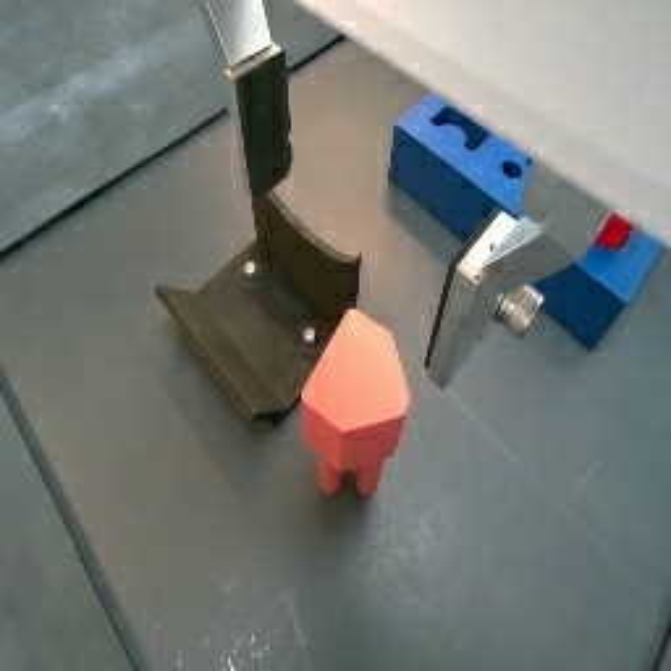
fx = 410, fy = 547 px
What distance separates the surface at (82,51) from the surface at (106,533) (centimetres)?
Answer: 35 cm
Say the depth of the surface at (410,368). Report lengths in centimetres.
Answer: 33 cm
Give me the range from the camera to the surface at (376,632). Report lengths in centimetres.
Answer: 25 cm
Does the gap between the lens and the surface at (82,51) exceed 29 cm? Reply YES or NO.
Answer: YES
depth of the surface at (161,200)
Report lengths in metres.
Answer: 0.42 m
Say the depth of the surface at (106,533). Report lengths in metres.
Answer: 0.28 m
